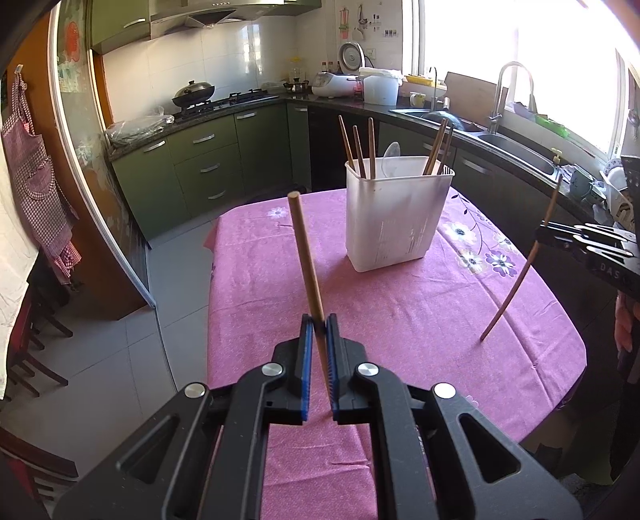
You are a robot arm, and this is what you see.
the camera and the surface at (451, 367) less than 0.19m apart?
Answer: nope
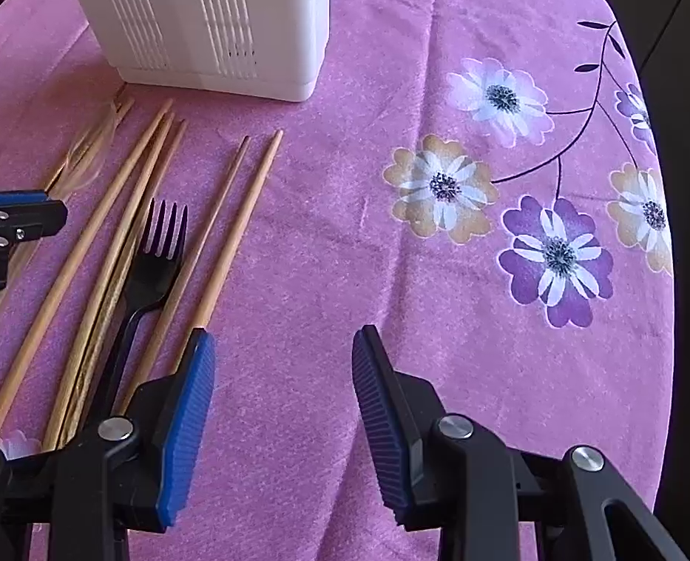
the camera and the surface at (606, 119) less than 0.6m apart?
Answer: yep
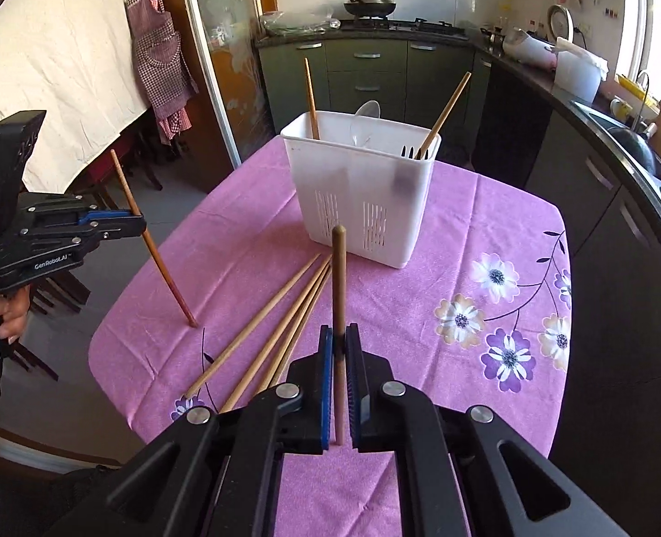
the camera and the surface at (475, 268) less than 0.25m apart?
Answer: nope
